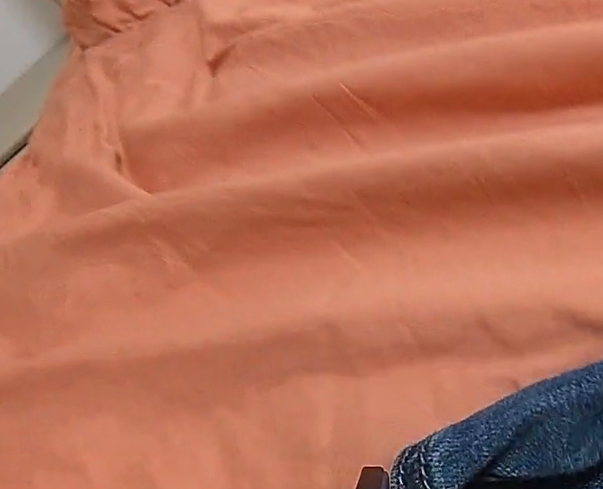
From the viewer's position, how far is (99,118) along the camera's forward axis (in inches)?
19.63

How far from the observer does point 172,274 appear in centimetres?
26.0

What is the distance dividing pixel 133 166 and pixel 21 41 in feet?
3.568

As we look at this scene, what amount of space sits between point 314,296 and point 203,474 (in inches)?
2.67

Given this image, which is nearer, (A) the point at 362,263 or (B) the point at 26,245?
(A) the point at 362,263

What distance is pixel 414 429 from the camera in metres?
0.170

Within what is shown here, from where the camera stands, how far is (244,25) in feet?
1.345

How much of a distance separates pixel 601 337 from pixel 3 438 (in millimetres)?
269

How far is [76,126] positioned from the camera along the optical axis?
20.59 inches

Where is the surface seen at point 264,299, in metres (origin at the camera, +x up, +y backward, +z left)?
(-0.019, -0.227, 0.013)

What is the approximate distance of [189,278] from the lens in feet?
0.833

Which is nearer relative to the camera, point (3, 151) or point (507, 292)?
point (507, 292)

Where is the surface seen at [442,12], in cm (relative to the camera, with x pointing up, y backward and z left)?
(10.6, -28.3, -6.0)

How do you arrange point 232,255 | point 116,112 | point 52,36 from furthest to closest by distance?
point 52,36 → point 116,112 → point 232,255

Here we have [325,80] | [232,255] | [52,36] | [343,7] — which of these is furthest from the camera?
[52,36]

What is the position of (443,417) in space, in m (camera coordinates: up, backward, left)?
(-0.045, -0.168, -0.037)

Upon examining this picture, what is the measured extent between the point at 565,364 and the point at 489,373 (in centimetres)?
2.1

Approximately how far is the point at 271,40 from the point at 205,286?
179 mm

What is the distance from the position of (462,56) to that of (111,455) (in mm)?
201

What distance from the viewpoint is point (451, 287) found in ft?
0.622

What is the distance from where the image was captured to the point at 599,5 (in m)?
0.230

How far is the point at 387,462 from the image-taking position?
0.169 metres

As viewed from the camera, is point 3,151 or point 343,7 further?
point 3,151
